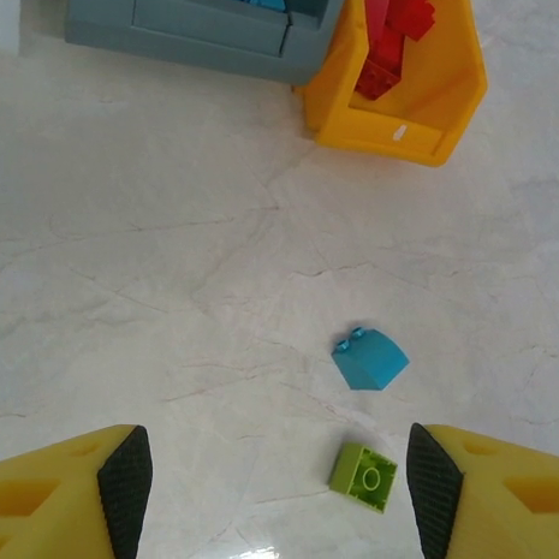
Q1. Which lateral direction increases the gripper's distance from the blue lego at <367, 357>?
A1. left

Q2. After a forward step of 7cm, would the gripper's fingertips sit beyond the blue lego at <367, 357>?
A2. no

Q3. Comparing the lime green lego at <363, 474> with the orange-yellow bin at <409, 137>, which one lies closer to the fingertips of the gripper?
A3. lime green lego

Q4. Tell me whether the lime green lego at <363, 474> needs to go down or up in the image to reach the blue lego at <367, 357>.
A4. up

